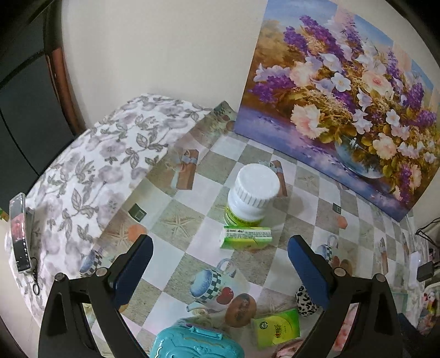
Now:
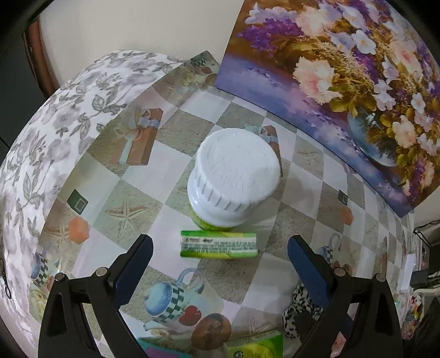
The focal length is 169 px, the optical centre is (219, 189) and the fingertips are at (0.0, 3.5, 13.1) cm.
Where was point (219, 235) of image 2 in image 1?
[248, 228]
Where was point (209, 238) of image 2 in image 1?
[241, 229]
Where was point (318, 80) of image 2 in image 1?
[309, 121]
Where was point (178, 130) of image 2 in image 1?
[211, 166]
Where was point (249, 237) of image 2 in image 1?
[266, 229]
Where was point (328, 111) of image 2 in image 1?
[319, 144]
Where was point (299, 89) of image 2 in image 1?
[296, 130]
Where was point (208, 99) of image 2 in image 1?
[230, 142]
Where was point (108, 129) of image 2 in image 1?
[160, 162]
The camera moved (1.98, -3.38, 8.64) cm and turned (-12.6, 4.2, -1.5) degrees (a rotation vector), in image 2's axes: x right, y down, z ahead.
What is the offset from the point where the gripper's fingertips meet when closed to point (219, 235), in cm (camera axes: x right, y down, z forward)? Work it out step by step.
Same point in image 1: (248, 228)
Lens distortion: small
Corrected for the turn = (248, 228) rotated by (12.6, -4.2, 1.5) degrees = (234, 191)
Parallax in y = 191 - 235 = -44 px
Pixels from centre = 191 - 189 = 2 px
Depth = (focal length × move down - pixels from centre × move ahead) / parallax = (169 × (-3.38) - 2 × 8.64) / (-44) = (-571.22 - 17.28) / (-44) = -588.5 / (-44) = 13.4 cm
Right of the camera = (x - centre x) × depth / focal length = (219 - 219) × 13.4 / 169 = 0.0 cm
Down from the camera = (y - centre y) × depth / focal length = (235 - 189) × 13.4 / 169 = 3.6 cm
Offset = (right, down, depth) - fingertips = (0.0, 3.6, 13.4) - (0.0, 3.5, 13.1) = (0.0, 0.1, 0.3) cm
Between the fingers? yes
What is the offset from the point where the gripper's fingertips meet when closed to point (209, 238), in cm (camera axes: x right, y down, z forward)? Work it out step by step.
Same point in image 1: (241, 229)
Lens distortion: small
Corrected for the turn = (241, 229) rotated by (12.6, -4.2, 1.5) degrees = (227, 191)
Parallax in y = 191 - 238 = -47 px
Pixels from centre = 191 - 189 = 2 px
Depth = (focal length × move down - pixels from centre × move ahead) / parallax = (169 × (-3.38) - 2 × 8.64) / (-47) = (-571.22 - 17.28) / (-47) = -588.5 / (-47) = 12.5 cm
Right of the camera = (x - centre x) × depth / focal length = (209 - 219) × 12.5 / 169 = -0.7 cm
Down from the camera = (y - centre y) × depth / focal length = (238 - 189) × 12.5 / 169 = 3.6 cm
Offset = (right, down, depth) - fingertips = (-0.7, 3.6, 12.5) - (0.0, 3.5, 13.1) = (-0.7, 0.1, -0.6) cm
Between the fingers? yes
